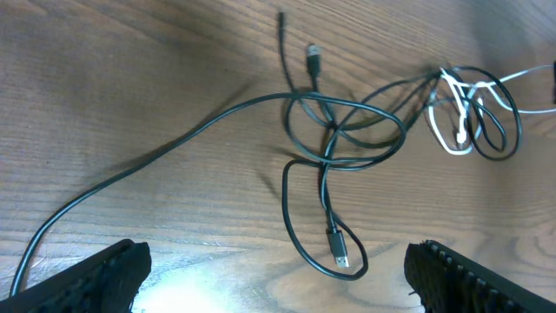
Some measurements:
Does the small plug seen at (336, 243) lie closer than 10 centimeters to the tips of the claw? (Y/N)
N
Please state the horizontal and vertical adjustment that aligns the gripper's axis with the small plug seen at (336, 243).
right: 6.1 centimeters / down: 14.3 centimeters
